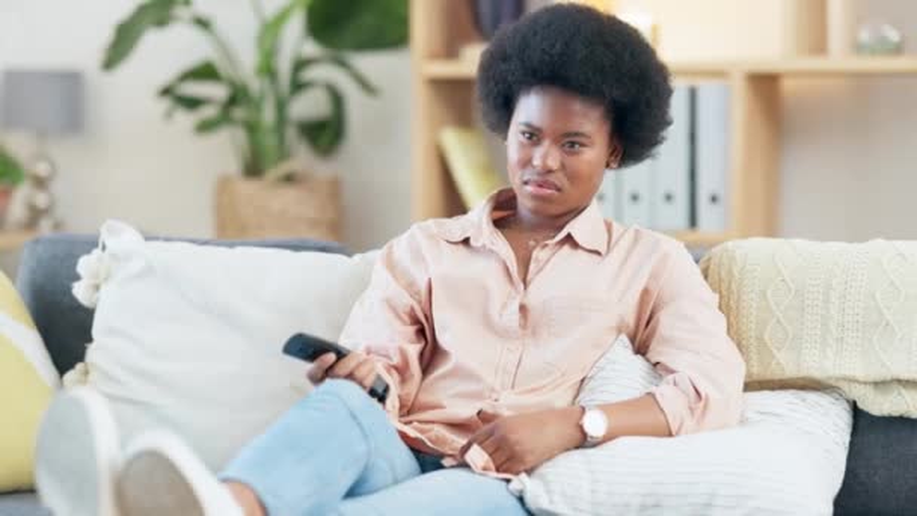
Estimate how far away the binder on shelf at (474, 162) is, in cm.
617.5
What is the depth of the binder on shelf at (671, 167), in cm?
586.7
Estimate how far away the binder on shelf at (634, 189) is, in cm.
594.1
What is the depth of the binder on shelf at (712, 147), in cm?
581.7
